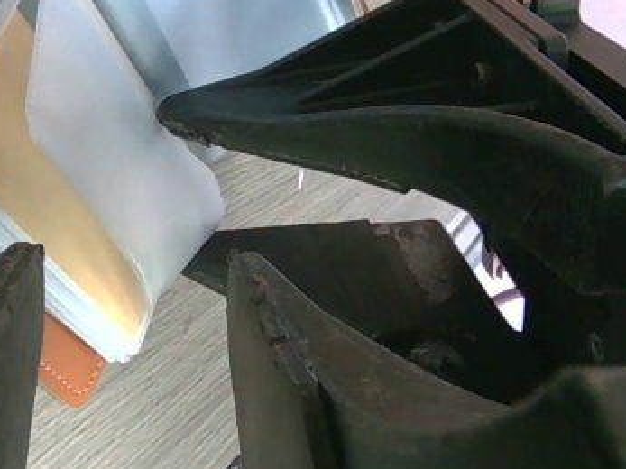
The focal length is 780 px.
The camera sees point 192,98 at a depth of 19.5 centimetres.
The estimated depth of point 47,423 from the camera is 19.6 centimetres.
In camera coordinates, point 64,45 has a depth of 16.3 centimetres.
